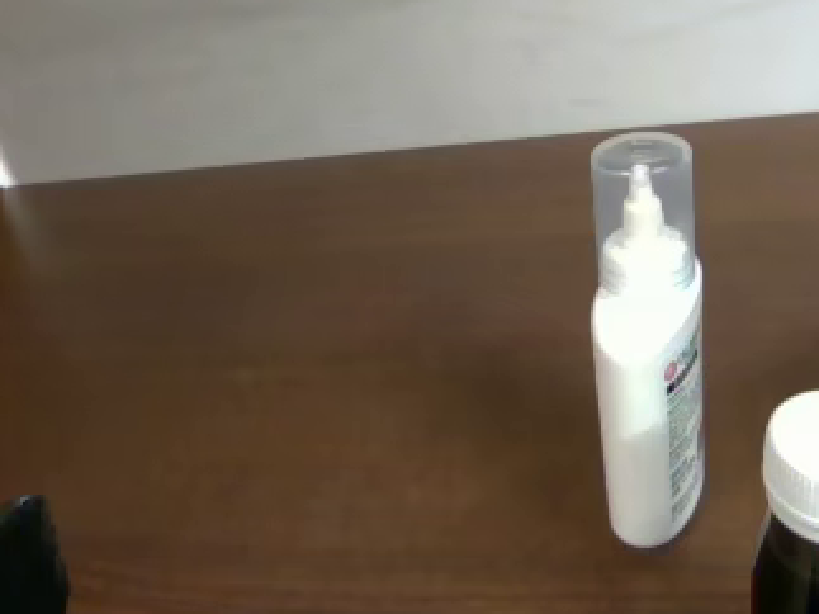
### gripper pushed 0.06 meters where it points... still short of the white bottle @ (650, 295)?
yes

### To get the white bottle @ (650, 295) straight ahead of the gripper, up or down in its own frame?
down

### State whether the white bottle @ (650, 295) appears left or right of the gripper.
right

